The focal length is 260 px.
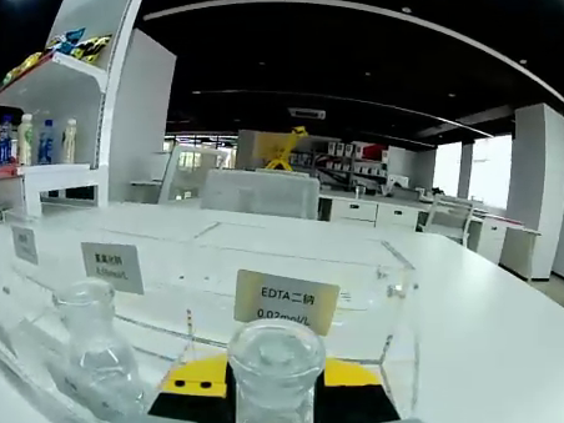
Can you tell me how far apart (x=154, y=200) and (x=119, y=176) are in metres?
0.515

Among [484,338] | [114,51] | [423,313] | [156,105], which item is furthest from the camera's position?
[156,105]

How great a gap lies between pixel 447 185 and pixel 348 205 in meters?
3.893

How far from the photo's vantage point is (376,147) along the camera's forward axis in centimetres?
509.7

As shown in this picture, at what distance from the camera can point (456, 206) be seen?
6.803ft

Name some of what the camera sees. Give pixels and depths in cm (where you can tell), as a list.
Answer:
- EDTA label (286, 301): 12.2 cm
- clear glass reagent bottle (275, 399)
- rack (397, 306): 13.3 cm

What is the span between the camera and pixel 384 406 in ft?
0.200

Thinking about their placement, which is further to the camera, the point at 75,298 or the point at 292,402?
the point at 75,298

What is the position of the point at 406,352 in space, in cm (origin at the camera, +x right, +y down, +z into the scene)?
(13.0, 14.2, 22.1)

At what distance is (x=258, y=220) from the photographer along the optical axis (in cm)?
84.9

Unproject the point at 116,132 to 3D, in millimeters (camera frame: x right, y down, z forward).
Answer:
(-1750, -877, 2332)

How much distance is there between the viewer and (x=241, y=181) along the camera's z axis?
1.022 m

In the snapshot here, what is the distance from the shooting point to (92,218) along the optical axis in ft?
2.116

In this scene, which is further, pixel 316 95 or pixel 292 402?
pixel 316 95

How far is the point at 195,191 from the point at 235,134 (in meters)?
4.109

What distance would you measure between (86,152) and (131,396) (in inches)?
40.67

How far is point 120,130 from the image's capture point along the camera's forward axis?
238.5 centimetres

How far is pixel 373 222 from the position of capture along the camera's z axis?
2.206m
